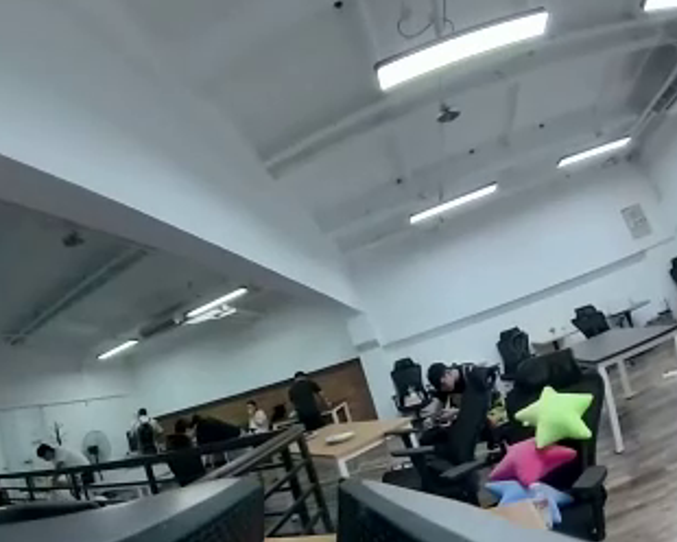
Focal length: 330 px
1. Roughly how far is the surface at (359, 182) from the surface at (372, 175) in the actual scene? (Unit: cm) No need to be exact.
20 centimeters
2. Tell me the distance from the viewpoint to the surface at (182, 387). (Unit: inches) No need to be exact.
234 inches
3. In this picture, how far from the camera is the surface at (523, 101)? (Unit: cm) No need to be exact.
393 centimeters
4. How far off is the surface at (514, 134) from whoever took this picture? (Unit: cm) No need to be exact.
466 centimeters
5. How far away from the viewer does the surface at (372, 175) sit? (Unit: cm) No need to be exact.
463 centimeters
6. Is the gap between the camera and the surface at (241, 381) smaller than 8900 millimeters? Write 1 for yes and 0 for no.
1
